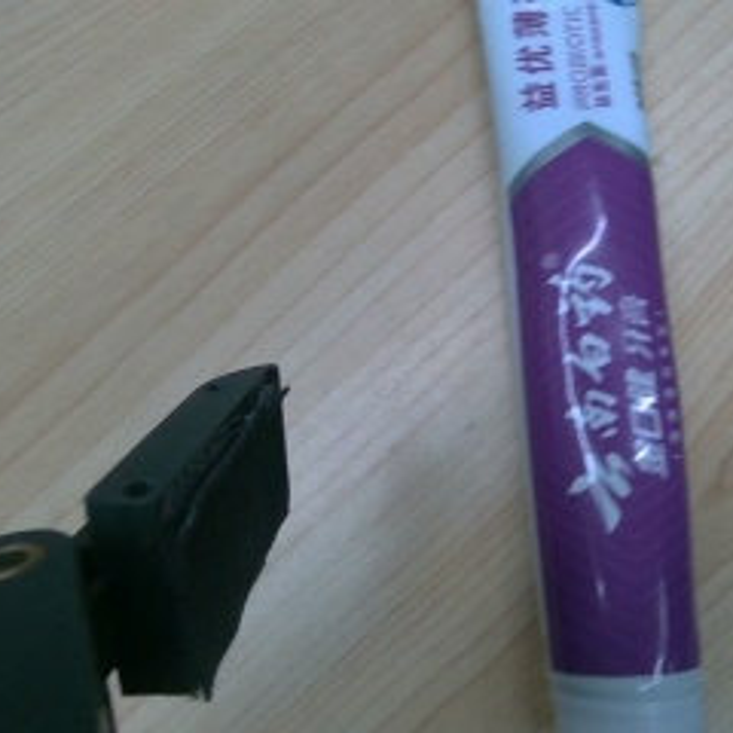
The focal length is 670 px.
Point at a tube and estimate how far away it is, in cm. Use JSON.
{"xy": [600, 398], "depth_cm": 13.3}
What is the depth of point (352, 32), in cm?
17.6
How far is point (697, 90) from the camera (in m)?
0.166
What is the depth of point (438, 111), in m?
0.170
